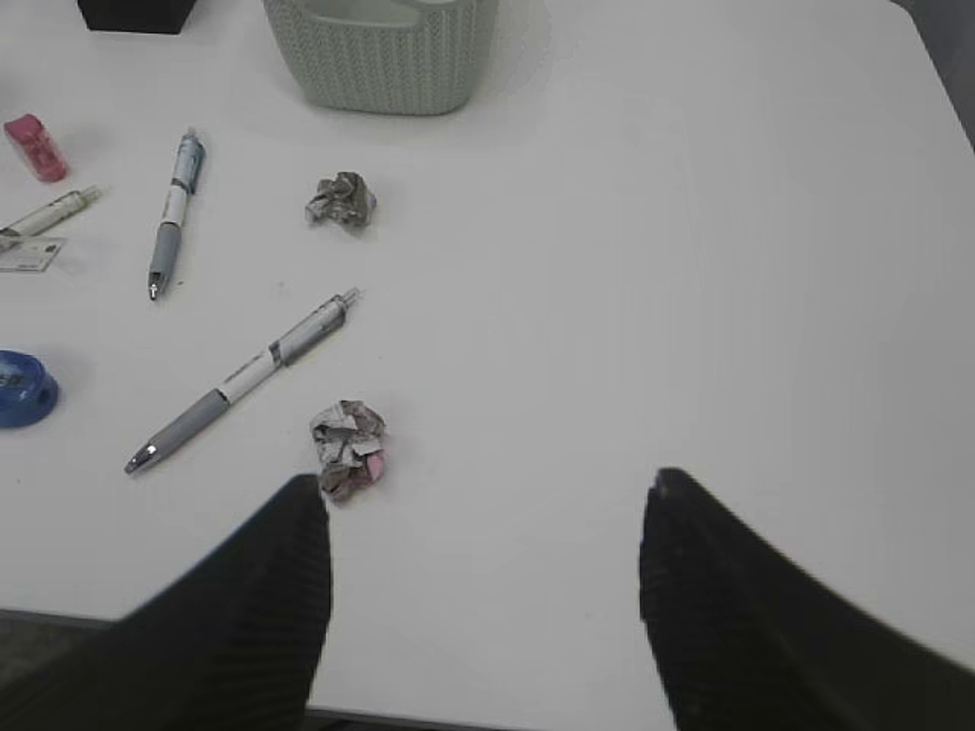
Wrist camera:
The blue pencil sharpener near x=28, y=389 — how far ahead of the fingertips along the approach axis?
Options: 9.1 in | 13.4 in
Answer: 9.1 in
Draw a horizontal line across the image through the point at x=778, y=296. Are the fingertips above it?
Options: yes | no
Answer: no
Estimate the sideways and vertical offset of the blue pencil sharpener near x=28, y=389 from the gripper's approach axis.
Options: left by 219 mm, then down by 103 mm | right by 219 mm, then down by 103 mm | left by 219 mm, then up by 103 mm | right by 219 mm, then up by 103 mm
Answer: left by 219 mm, then down by 103 mm
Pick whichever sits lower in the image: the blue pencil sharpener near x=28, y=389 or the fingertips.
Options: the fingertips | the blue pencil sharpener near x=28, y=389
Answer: the fingertips
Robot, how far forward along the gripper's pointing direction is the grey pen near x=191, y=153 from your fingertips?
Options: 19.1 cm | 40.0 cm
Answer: 40.0 cm
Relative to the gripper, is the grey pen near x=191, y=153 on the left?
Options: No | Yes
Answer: Yes
